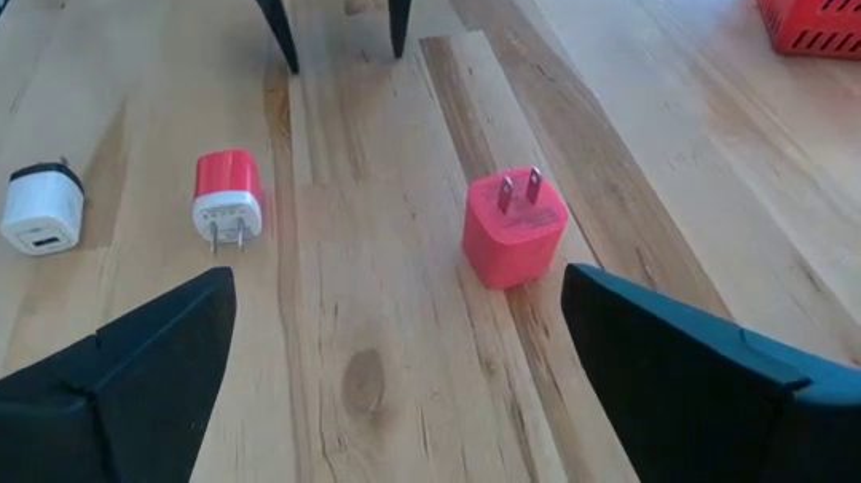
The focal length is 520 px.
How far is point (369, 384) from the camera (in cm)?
20.5
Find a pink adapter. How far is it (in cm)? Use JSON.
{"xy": [514, 230], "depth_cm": 20.0}
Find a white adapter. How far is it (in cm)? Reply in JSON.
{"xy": [42, 209], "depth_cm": 24.0}
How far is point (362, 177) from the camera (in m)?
0.27
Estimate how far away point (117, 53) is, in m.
0.36
